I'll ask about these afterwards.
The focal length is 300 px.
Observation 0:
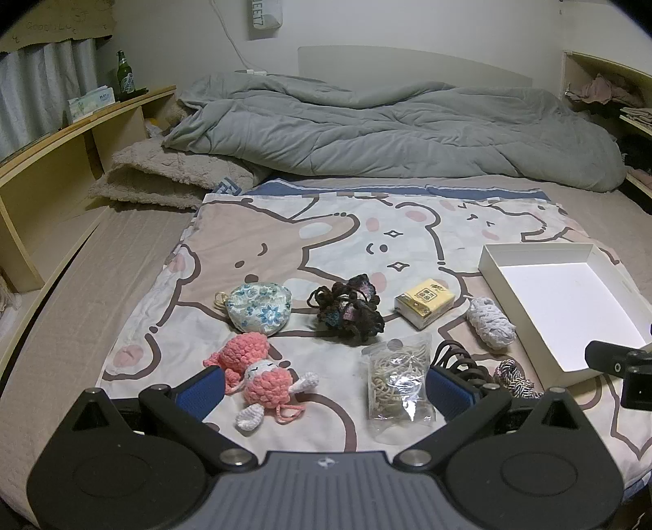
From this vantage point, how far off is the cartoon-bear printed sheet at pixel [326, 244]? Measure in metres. 0.562
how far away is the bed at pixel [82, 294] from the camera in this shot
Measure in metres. 0.476
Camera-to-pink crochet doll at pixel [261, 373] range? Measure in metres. 0.313
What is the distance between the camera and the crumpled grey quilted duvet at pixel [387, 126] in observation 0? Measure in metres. 0.869
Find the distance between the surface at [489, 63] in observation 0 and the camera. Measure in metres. 0.956
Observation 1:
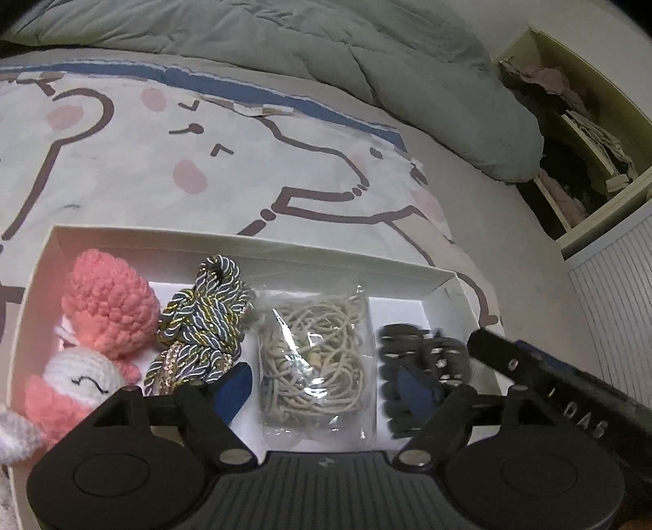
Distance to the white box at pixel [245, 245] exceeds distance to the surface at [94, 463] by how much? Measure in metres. 0.127
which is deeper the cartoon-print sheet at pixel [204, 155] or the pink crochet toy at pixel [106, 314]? cartoon-print sheet
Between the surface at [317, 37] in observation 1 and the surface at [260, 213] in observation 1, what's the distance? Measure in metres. 0.453
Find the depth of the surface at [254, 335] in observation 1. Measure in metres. 0.187
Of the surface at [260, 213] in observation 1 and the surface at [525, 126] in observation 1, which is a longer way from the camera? surface at [525, 126] in observation 1
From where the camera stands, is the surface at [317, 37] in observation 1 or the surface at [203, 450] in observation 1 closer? surface at [203, 450] in observation 1
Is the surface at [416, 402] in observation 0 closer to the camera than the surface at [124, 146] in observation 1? No.
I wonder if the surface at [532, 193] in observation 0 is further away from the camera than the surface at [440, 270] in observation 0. Yes.
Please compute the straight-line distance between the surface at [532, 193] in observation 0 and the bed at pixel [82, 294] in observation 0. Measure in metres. 1.207
